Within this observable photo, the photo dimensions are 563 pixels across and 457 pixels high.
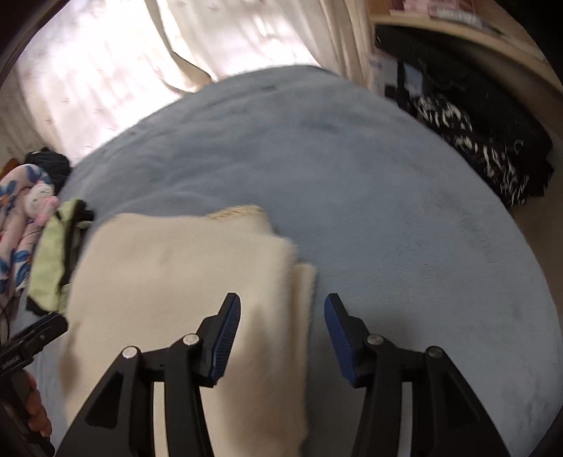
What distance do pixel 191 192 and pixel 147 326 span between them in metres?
0.228

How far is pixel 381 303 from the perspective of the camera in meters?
0.167

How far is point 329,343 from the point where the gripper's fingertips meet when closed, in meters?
0.068

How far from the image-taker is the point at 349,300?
0.577ft

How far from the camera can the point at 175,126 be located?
51.4cm

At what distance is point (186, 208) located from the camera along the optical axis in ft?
0.952

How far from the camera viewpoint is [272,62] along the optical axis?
2.588 ft

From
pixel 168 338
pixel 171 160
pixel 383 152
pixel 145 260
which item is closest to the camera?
pixel 168 338

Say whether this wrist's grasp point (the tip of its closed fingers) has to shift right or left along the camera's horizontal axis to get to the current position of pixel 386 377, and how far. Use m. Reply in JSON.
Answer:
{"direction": "right", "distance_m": 0.033}

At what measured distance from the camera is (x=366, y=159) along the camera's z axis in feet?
0.885

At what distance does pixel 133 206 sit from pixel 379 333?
435 mm

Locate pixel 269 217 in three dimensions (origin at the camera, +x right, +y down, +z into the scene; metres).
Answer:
(-0.014, -0.028, 0.247)

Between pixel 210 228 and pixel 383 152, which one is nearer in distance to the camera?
pixel 210 228

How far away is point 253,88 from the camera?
0.557 meters

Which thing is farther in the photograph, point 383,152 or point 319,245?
point 383,152

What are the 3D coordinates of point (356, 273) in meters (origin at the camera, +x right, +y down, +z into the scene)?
(0.068, 0.029, 0.188)

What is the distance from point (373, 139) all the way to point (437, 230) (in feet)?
0.606

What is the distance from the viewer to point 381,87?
744mm

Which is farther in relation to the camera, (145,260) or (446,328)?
(145,260)

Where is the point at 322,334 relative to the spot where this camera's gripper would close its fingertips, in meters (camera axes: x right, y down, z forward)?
(0.032, 0.040, 0.037)

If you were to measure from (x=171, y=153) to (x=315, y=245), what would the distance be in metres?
0.403

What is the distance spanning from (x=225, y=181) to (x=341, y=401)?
0.308 m

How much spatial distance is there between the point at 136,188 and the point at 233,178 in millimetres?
247

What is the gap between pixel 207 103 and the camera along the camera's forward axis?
0.566 meters

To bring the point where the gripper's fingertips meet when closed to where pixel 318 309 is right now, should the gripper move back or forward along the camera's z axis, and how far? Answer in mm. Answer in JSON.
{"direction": "forward", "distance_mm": 49}

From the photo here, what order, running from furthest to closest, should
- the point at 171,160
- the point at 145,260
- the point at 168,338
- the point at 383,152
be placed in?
the point at 171,160
the point at 383,152
the point at 145,260
the point at 168,338

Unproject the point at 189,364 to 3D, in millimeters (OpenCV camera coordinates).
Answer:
(-33, 43, 62)
